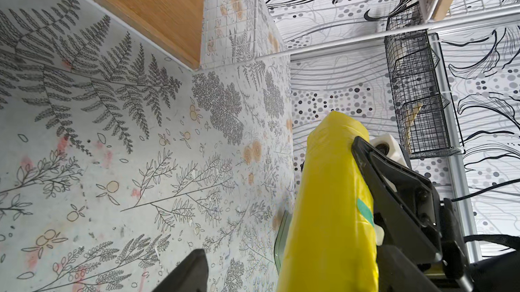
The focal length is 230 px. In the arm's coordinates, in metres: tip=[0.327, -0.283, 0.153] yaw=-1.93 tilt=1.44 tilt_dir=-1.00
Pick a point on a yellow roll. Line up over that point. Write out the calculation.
Yellow roll: pixel (327, 282)
Going straight down, the gripper lands at: (39, 254)
Offset right in the picture ≈ 0.006 m
Offset up in the picture ≈ -0.008 m
Picture right, in the arm's axes = (cos(yaw), sin(yaw)) = (cos(-1.93), sin(-1.93)) = (-0.352, -0.936)
Picture up, in the arm's axes = (-sin(yaw), cos(yaw)) = (0.936, -0.352)
Move = offset right × picture right + offset up × picture up = 0.006 × (-0.352, -0.936) + (-0.008) × (0.936, -0.352) = (-0.010, -0.003) m
New position = tip + move = (0.327, -0.283) + (-0.010, -0.003) = (0.317, -0.286) m
Length of the move = √((-0.010)² + (-0.003)²) = 0.010 m
Lined up before moving (within 0.02 m)? 0.010 < 0.02, so yes
